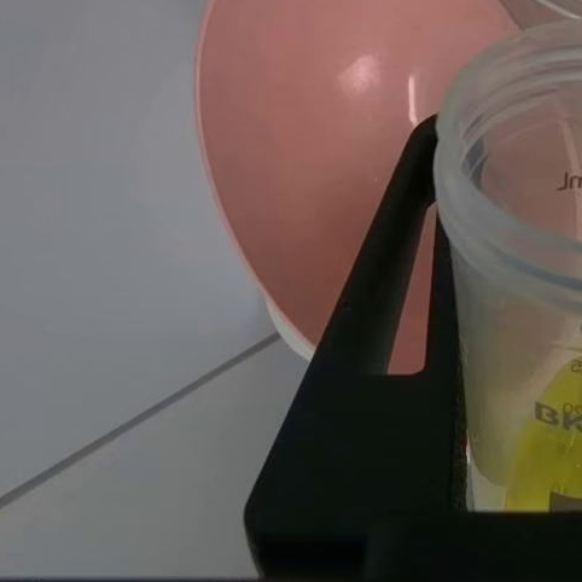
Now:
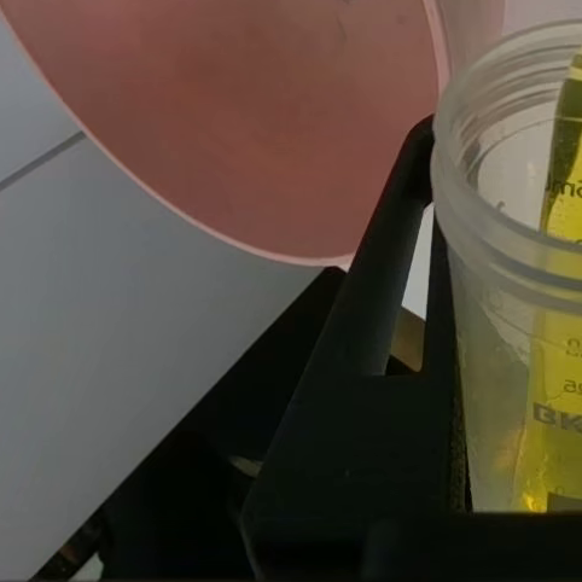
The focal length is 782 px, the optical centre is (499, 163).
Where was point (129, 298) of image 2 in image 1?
hidden
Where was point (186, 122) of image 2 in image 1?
hidden
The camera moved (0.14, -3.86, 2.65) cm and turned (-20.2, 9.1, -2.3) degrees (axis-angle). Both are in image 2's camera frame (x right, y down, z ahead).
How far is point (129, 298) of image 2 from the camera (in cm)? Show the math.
Match in image 1: hidden, so can't triangulate
Estimated depth ≈ 47.4 cm
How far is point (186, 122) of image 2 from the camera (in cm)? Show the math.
Match in image 1: hidden, so can't triangulate
Estimated depth ≈ 23.9 cm
